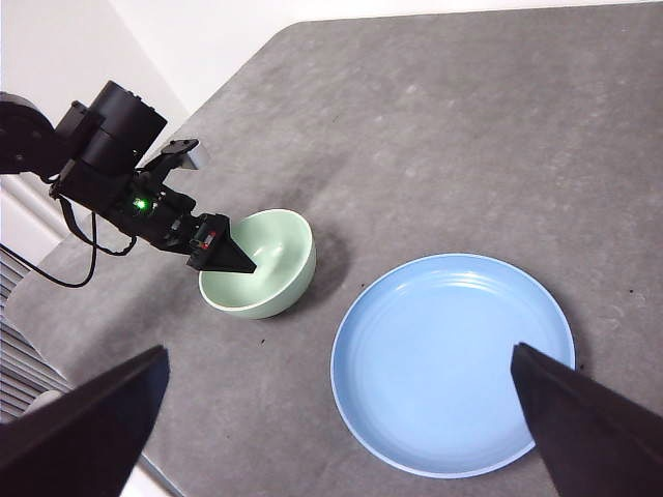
Ignoring left-right and up-down, how far ahead of the fingers along the approach axis is the blue plate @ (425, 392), in centimetres? Roughly is fine. Tell me briefly.
Looks like 22 cm.
Should the end effector go left or right so it's aligned with the green bowl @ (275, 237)? Tell me briefly.
The green bowl? left.
Sideways move to line up with the blue plate, please. [centimetres] Roughly is fine. Tell me briefly.
Around 7 cm right.
Where does the blue plate lie vertically with respect to the gripper's line of approach, according to the wrist camera, in centimetres? Roughly is fine. Tell me briefly.
A correction of 18 cm down.
Along the gripper's forward direction, how far do the fingertips have left to the green bowl, in centimetres? Roughly is fine. Tell me briefly.
Looks like 42 cm.
